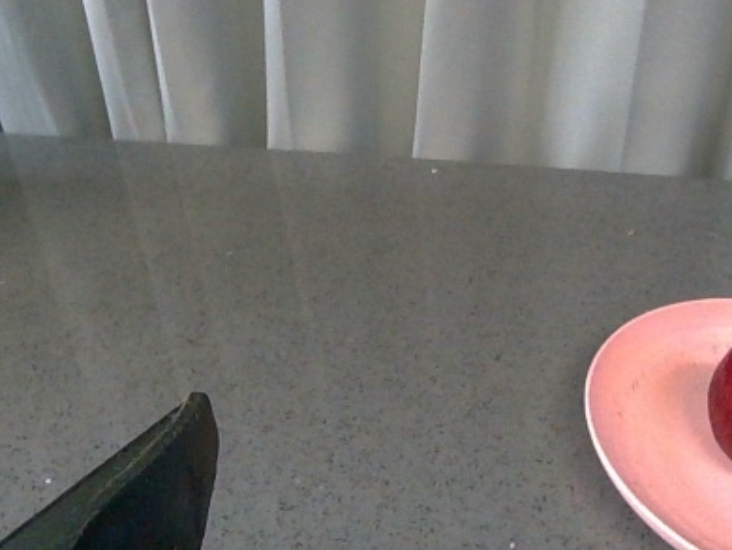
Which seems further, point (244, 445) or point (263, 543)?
point (244, 445)

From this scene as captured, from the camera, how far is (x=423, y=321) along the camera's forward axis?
1.723ft

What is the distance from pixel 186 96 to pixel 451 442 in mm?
501

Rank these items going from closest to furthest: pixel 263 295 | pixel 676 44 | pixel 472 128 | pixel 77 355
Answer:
pixel 77 355 → pixel 263 295 → pixel 676 44 → pixel 472 128

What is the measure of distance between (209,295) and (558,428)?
0.279 meters

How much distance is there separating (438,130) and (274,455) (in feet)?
1.370

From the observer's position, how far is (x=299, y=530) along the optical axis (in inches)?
14.96

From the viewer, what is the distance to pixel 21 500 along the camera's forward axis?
41.1 cm

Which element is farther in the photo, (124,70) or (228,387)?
(124,70)

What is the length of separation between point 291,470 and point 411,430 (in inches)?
2.81

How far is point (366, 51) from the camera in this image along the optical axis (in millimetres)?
731

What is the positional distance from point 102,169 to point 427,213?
0.341m

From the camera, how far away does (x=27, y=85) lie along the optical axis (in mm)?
811

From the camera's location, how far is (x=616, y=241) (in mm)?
603

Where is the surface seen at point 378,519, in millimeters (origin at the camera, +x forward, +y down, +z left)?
(383, 124, -7)

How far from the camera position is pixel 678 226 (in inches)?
24.33

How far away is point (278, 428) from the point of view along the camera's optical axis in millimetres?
443

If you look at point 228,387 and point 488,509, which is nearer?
point 488,509

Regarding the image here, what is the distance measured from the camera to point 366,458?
16.48 inches

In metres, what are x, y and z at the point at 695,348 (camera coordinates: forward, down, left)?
(0.465, 0.047, -0.213)

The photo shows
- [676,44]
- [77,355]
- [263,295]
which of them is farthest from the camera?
[676,44]

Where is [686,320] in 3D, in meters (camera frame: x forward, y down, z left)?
(0.473, 0.030, -0.210)

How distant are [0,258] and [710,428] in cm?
54.8
